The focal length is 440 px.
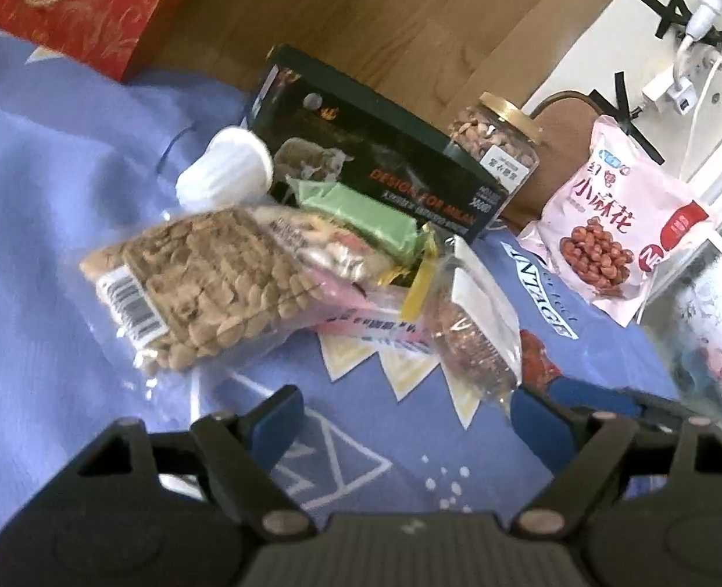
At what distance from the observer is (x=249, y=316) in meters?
0.163

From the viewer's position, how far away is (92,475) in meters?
0.071

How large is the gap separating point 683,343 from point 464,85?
0.599 meters

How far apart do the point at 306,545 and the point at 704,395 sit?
0.796 metres

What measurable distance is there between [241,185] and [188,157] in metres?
0.056

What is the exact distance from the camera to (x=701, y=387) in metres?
0.569

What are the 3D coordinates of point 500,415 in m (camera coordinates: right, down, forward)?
(0.084, 0.075, 0.246)

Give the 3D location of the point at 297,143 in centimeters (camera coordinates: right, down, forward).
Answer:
(-4.0, -9.1, 25.1)

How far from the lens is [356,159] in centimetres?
27.0

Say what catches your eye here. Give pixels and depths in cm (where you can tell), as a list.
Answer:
- nut jar (493,142): 42.5 cm
- dark green box (379,166): 27.7 cm
- pink snack bag (612,224): 50.2 cm
- blue cloth (25,195)

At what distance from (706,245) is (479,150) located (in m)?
0.566

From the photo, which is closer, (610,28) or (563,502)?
(563,502)

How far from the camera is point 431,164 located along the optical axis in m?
0.285

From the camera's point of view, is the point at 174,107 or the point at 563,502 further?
the point at 174,107

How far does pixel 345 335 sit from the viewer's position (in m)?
0.220

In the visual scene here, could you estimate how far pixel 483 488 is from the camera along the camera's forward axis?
19.1 cm

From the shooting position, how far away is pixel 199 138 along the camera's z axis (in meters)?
0.276

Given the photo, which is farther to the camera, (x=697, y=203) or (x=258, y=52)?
(x=697, y=203)
